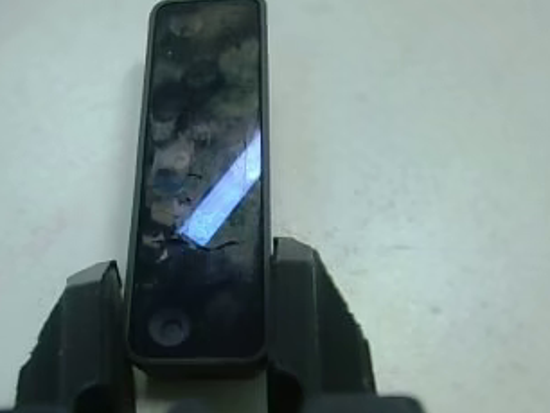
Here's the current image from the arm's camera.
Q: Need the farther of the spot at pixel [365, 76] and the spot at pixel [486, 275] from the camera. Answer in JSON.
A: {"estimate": "spot at pixel [365, 76]"}
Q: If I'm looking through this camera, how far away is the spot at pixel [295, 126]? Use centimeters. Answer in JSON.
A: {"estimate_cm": 14.2}
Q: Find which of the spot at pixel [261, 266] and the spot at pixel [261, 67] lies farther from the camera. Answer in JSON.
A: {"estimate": "spot at pixel [261, 67]"}
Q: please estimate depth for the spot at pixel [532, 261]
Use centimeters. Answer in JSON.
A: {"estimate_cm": 13.4}
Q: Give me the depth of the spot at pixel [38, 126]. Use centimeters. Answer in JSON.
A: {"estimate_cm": 12.8}
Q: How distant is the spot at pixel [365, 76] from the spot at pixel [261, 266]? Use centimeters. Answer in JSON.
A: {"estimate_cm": 7.3}
